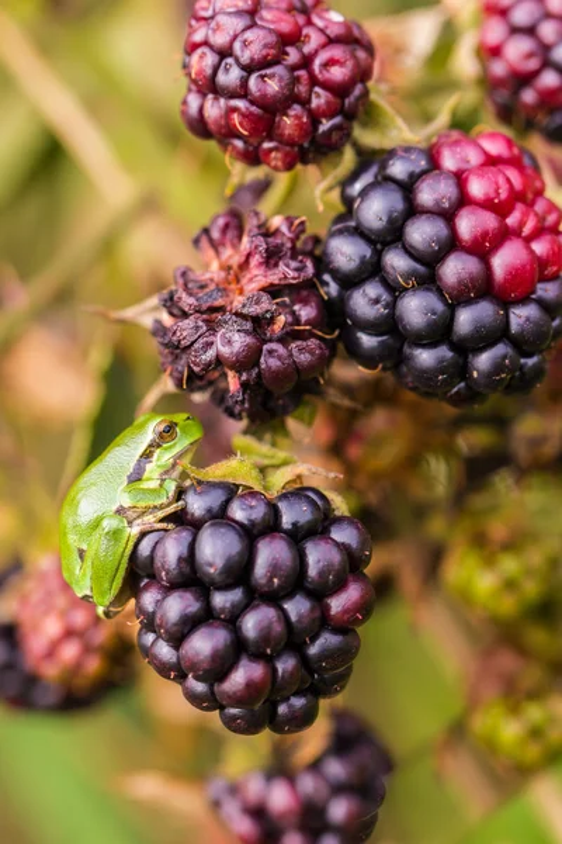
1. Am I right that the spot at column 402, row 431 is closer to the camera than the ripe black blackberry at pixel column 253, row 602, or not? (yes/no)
no
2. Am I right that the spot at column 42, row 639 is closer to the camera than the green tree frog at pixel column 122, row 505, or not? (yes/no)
no
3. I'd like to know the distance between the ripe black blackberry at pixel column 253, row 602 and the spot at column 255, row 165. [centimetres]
I get 4.6 centimetres.
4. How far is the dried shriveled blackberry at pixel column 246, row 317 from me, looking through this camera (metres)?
Its depth is about 0.140 metres.
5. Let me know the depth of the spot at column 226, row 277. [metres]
0.145 metres or so.
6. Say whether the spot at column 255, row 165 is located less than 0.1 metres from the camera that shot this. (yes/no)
no
